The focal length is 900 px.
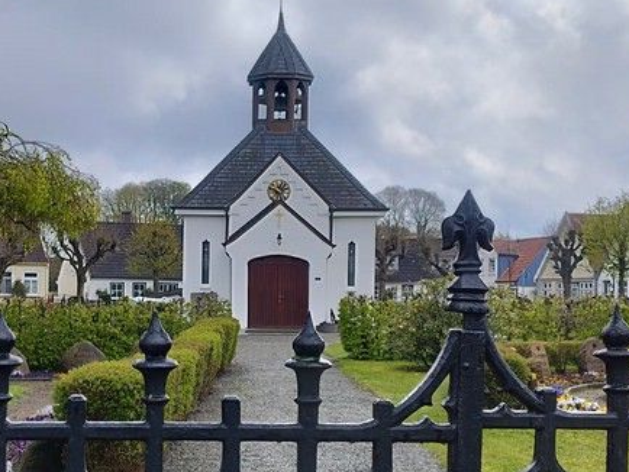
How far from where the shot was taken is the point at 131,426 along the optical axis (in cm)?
203

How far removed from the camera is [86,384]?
7857 mm

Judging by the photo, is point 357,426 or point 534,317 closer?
point 357,426

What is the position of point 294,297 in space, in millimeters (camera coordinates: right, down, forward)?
(-826, 2389, 34906)

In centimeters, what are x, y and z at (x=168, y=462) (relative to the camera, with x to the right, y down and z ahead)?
(-157, 243, 945)

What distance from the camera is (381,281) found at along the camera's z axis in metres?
47.7

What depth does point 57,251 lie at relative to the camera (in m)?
37.1

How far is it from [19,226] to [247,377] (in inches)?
216

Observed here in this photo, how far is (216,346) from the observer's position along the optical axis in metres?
16.1

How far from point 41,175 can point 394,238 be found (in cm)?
3549

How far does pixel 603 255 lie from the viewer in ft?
145

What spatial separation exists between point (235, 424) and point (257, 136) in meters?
36.6

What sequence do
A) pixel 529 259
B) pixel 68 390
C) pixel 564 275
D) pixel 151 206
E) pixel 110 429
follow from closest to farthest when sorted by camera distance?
pixel 110 429
pixel 68 390
pixel 564 275
pixel 151 206
pixel 529 259

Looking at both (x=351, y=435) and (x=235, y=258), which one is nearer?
(x=351, y=435)

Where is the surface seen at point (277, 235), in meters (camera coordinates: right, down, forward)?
(-1.48, -0.02, 34.55)

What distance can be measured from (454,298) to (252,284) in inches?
1283

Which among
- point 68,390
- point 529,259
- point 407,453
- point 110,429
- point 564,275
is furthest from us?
point 529,259

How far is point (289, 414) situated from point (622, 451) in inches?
420

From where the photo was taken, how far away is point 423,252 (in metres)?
46.4

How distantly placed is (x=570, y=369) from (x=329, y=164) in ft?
63.7

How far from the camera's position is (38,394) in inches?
596

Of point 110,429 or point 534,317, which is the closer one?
point 110,429

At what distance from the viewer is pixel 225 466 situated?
2044 millimetres
